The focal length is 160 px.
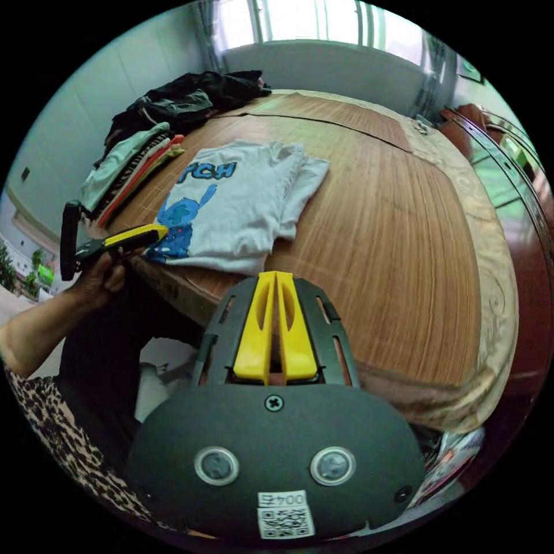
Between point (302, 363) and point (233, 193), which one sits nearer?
point (302, 363)

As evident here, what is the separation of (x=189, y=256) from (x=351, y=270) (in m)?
0.284

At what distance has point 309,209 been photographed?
0.301 metres

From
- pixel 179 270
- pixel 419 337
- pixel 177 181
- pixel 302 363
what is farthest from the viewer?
pixel 177 181

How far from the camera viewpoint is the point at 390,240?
0.271 meters

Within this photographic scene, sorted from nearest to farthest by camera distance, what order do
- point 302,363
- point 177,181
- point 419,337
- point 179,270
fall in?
point 302,363 → point 419,337 → point 179,270 → point 177,181

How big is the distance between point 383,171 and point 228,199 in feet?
1.449

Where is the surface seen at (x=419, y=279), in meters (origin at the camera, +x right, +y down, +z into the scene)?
(0.272, -0.006, 0.242)

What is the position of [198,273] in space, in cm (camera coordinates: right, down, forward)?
(-14.6, -1.6, 26.6)

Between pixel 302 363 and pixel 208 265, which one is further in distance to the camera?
pixel 208 265

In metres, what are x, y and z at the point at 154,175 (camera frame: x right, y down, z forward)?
(-0.469, -0.400, 0.411)

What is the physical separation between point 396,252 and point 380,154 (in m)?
0.411

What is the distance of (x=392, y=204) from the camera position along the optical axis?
0.302 metres

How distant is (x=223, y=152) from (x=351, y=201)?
1.255ft

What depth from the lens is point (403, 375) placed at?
189mm

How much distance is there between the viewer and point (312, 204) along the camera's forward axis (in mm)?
305

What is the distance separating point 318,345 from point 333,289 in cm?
18.9

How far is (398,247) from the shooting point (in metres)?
0.265

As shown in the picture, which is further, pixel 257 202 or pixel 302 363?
pixel 257 202

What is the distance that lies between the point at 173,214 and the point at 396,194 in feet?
1.815

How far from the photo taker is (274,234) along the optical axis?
10.07 inches

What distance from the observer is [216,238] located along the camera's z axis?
261mm

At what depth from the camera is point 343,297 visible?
24.1 cm
